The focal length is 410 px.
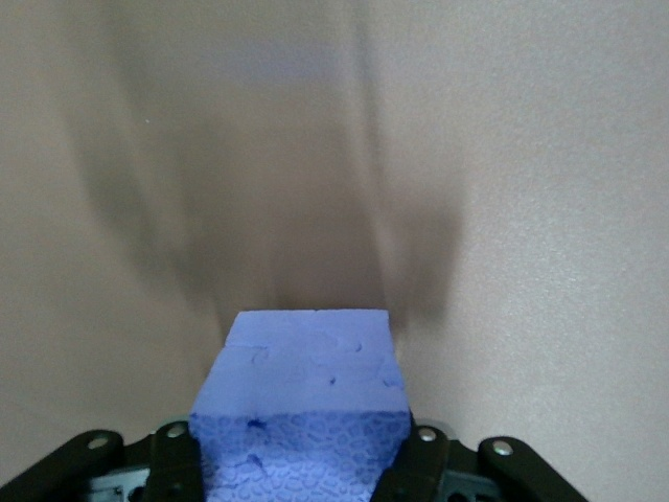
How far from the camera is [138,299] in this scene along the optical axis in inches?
7.04

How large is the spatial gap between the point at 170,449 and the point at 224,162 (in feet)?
0.314

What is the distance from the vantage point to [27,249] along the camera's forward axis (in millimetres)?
180

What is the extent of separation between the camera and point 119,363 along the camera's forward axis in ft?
0.638

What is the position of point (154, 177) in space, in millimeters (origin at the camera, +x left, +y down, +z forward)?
(71, -30, 157)

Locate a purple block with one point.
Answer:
(304,419)

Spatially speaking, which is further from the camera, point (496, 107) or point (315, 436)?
point (496, 107)

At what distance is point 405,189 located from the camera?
0.141 metres

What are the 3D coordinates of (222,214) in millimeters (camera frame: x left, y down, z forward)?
(45, -16, 157)

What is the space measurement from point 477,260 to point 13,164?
7.47 inches

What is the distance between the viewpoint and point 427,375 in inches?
6.53

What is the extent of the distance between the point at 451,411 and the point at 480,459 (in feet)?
0.210

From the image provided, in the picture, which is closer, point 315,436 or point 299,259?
point 315,436

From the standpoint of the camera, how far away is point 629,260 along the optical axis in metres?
0.135

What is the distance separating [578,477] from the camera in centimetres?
17.0

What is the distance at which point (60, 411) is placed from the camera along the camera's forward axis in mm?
215

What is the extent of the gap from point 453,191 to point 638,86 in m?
0.060

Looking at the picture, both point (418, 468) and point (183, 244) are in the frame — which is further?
point (183, 244)
